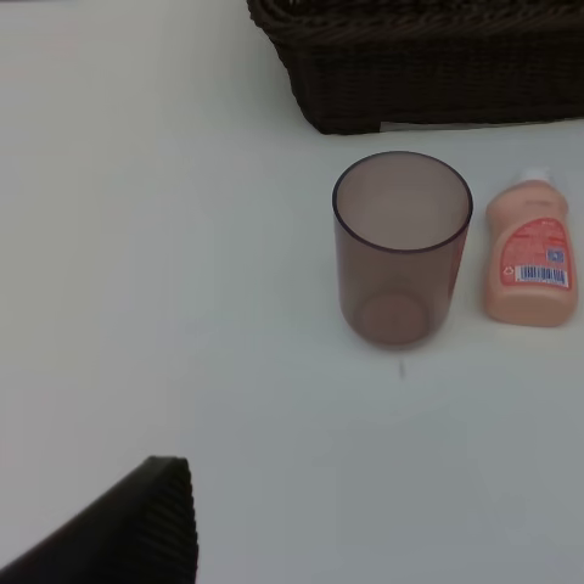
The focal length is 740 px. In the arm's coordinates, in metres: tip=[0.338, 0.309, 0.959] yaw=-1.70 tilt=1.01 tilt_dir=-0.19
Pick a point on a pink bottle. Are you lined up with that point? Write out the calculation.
Pink bottle: pixel (531, 288)
Spot straight below the gripper: below the image
Error right in the image ≈ 0.094 m
Error up in the image ≈ 0.192 m
Image right, in the arm's axes = (cos(yaw), sin(yaw)) = (cos(-1.70), sin(-1.70)) = (-0.129, -0.992)
Image up, in the arm's axes = (-sin(yaw), cos(yaw)) = (0.992, -0.129)
Move = error right × image right + error up × image up = 0.094 × (-0.129, -0.992) + 0.192 × (0.992, -0.129) = (0.178, -0.118) m
Goal = tip + move = (0.338, 0.309) + (0.178, -0.118) = (0.516, 0.191) m
Length of the move = √(0.178² + (-0.118)²) = 0.214 m
Lined up (within 0.02 m)? 0.214 ≥ 0.02, so no
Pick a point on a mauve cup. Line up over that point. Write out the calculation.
Mauve cup: pixel (402, 203)
Spot straight below the gripper: below the image
Error right in the image ≈ 0.018 m
Error up in the image ≈ 0.206 m
Image right, in the arm's axes = (cos(yaw), sin(yaw)) = (cos(-1.70), sin(-1.70)) = (-0.129, -0.992)
Image up, in the arm's axes = (-sin(yaw), cos(yaw)) = (0.992, -0.129)
Move = error right × image right + error up × image up = 0.018 × (-0.129, -0.992) + 0.206 × (0.992, -0.129) = (0.202, -0.044) m
Goal = tip + move = (0.338, 0.309) + (0.202, -0.044) = (0.540, 0.265) m
Length of the move = √(0.202² + (-0.044)²) = 0.207 m
Lined up before the move (within 0.02 m)? 0.207 ≥ 0.02, so no
